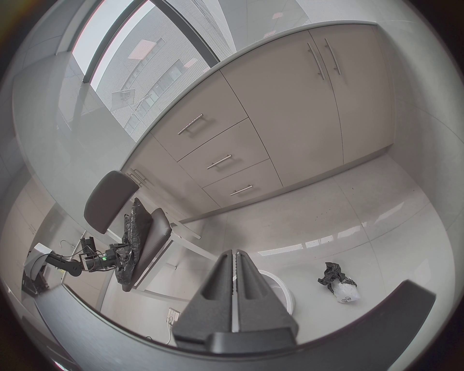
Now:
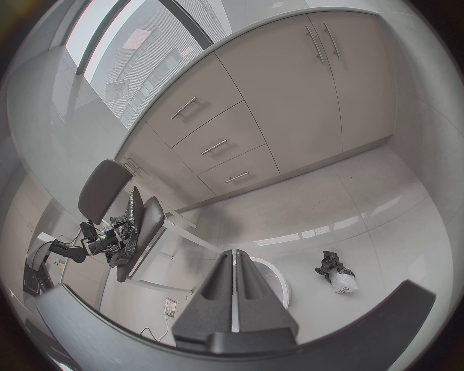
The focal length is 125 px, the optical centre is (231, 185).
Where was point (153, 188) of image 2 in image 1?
[159, 199]
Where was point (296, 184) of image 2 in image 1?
[299, 196]
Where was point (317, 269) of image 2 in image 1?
[319, 279]
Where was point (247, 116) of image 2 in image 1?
[251, 132]
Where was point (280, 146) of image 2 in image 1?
[283, 160]
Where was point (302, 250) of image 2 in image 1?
[305, 261]
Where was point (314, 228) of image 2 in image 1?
[317, 239]
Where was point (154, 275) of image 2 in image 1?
[157, 285]
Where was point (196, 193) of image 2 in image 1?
[200, 205]
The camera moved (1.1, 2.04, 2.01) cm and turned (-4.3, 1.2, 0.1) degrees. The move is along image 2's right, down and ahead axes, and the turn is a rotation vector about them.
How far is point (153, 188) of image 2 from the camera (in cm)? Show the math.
In image 1: (159, 199)
Lens distortion: too large to triangulate
Depth ≈ 88.8 cm
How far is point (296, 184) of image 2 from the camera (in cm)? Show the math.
In image 1: (299, 196)
Lens distortion: too large to triangulate
Depth ≈ 71.8 cm
